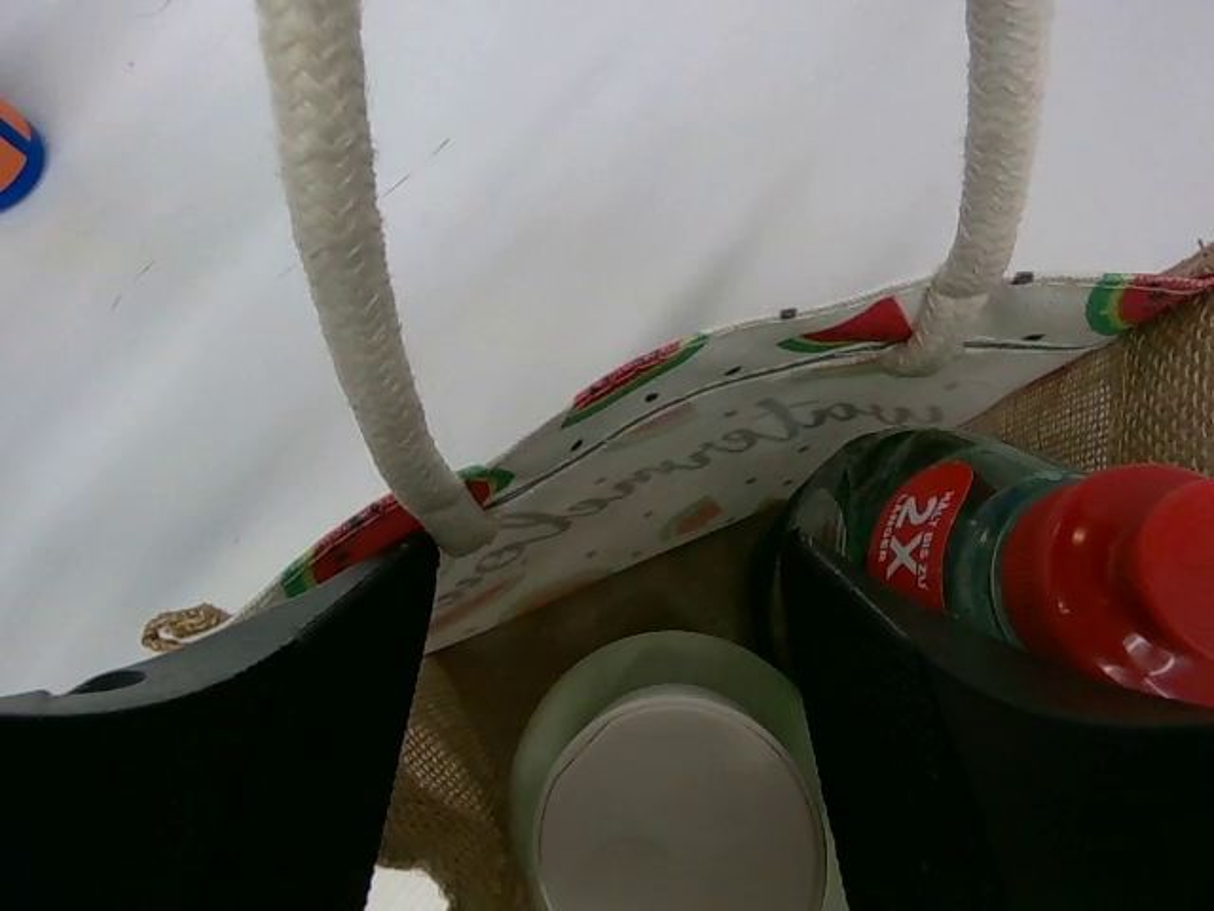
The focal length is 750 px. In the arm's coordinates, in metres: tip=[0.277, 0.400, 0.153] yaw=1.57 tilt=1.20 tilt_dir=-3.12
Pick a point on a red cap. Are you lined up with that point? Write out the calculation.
Red cap: pixel (1106, 568)
Going straight down, the gripper lands at: (637, 613)
Error right in the picture ~ 0.063 m
Error up in the picture ~ -0.016 m, ignoring height (the point only appears above the landing spot because of the viewpoint)
Picture right, in the arm's axes = (cos(yaw), sin(yaw)) = (cos(1.57), sin(1.57)) = (0.001, 1.000)
Picture up, in the arm's axes = (-sin(yaw), cos(yaw)) = (-1.000, 0.001)
Move = error right * picture right + error up * picture up = 0.063 * (0.001, 1.000) + (-0.016) * (-1.000, 0.001) = (0.016, 0.063) m
Target = tip + move = (0.277, 0.400) + (0.016, 0.063) = (0.293, 0.463) m
Distance to move = sqrt(0.016**2 + 0.063**2) = 0.065 m
Lined up (within 0.02 m)? 0.065 >= 0.02, so no
